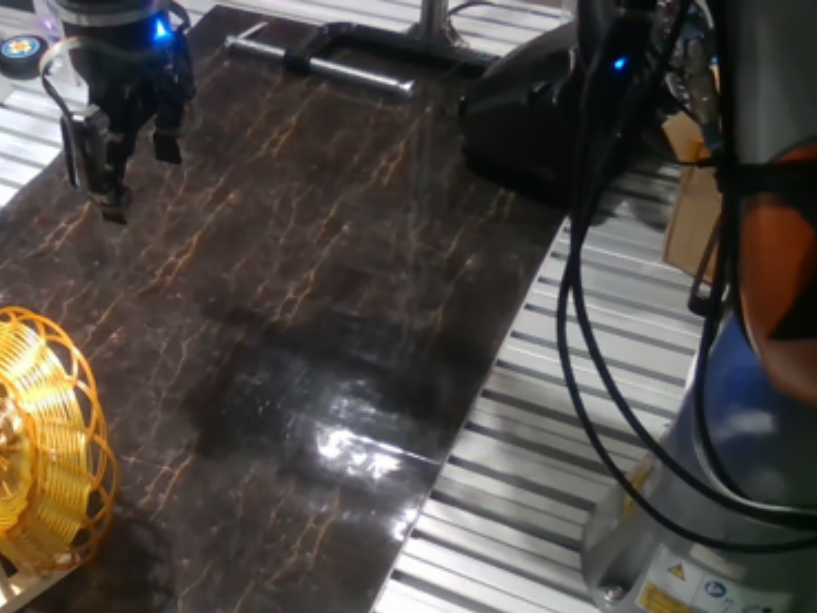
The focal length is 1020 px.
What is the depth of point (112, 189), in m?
0.78
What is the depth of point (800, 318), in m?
0.49
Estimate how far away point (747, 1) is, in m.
0.47
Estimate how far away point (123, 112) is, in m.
0.75
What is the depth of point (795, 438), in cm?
53.4
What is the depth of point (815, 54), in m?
0.45
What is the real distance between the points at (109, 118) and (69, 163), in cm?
4.3
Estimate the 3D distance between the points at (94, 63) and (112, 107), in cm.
3.4
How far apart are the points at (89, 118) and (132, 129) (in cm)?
4.5
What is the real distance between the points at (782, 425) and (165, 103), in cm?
49.4
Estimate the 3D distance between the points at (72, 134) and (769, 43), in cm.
45.1
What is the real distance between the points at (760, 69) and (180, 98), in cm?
47.0
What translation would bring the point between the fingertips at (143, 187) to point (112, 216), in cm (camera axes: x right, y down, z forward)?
-1.8, 3.1, -4.2
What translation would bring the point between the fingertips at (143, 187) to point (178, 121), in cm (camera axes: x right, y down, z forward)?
2.9, -5.5, 0.2
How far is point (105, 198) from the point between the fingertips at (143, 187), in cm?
6.2
